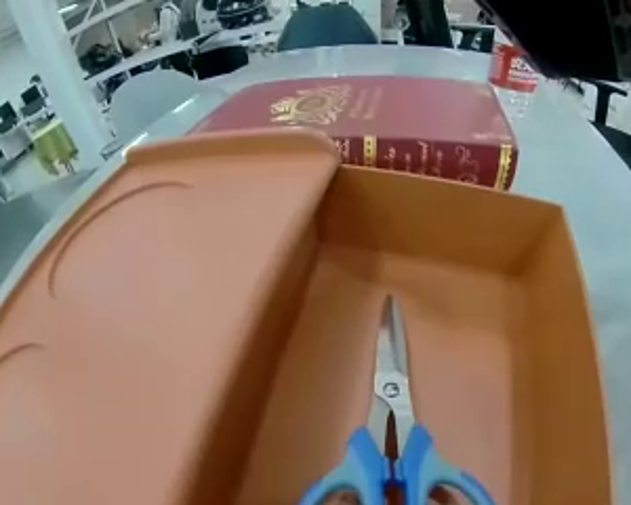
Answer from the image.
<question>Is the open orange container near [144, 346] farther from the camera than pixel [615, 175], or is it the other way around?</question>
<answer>Pixel [615, 175] sits farther back.</answer>
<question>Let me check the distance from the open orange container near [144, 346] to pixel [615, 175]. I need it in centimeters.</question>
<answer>Around 43.2 cm.</answer>
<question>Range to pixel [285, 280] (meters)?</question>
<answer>Close to 0.134 m.</answer>
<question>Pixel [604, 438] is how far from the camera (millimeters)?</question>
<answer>Approximately 57 mm.</answer>
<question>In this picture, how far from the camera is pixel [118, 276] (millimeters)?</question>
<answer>About 132 mm.</answer>
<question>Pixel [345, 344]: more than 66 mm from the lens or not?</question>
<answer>Yes.</answer>
